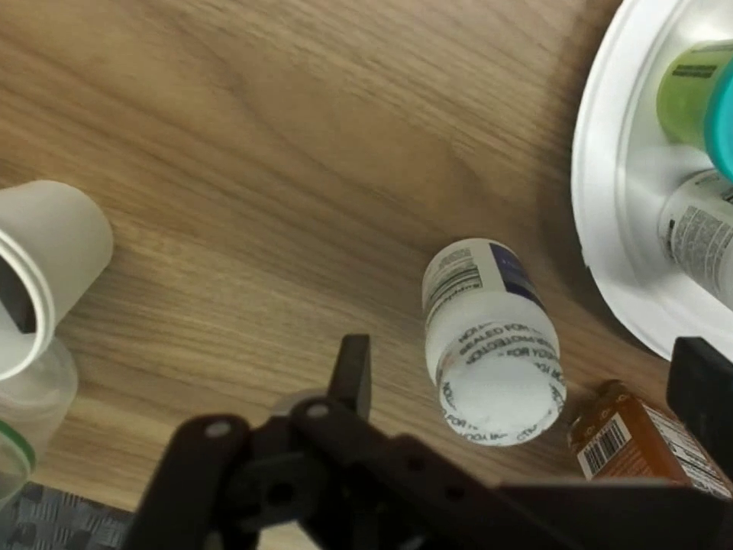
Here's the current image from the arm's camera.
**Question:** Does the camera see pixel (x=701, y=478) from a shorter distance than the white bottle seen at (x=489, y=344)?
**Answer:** no

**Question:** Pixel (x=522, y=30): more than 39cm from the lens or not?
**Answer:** no

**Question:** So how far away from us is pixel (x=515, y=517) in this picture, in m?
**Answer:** 0.075m

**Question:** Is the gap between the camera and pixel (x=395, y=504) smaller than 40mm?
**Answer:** no

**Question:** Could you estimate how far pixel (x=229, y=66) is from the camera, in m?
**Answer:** 0.215m

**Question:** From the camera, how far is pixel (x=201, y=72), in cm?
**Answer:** 21.6cm

